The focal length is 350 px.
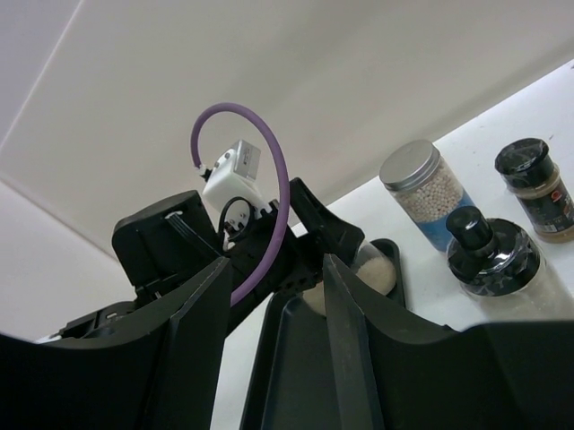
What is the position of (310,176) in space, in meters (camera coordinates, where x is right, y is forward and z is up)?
(0.044, 0.708, 0.083)

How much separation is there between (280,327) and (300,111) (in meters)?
0.37

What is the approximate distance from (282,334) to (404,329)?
0.49 metres

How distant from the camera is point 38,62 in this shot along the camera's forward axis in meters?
0.64

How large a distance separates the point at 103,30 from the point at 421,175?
1.851ft

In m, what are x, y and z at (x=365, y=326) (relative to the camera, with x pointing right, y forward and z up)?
(0.017, 0.077, -0.024)

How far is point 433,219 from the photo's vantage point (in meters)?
0.34

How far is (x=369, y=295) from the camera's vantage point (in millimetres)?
98

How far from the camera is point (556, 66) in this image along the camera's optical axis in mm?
515

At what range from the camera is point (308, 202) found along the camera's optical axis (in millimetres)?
325

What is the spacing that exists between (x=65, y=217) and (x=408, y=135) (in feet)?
2.76

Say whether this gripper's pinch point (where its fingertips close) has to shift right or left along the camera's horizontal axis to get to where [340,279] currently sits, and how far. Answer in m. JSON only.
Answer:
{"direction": "right", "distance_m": 0.021}

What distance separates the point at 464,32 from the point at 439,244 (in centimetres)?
34.2

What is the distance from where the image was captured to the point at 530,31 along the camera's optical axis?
492mm

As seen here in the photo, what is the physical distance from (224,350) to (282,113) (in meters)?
0.43

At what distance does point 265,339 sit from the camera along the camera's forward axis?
20.84 inches

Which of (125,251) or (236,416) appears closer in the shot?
(125,251)

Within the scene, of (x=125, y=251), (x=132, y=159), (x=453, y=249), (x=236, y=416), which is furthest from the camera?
(x=132, y=159)

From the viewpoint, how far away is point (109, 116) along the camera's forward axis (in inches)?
26.71

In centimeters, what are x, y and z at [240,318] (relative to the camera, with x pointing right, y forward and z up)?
(-3.9, 28.5, -8.1)

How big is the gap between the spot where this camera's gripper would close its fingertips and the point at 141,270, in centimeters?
14.5

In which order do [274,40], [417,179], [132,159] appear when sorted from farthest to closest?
[132,159]
[274,40]
[417,179]

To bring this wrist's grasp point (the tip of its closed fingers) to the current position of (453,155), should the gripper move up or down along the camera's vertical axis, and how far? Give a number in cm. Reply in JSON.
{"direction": "up", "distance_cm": 11.5}

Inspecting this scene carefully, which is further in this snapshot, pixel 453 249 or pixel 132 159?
pixel 132 159

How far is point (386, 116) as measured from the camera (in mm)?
603

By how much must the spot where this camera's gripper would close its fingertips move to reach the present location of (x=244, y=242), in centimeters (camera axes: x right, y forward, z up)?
(-3.5, 16.9, -0.2)

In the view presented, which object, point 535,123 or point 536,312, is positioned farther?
point 535,123
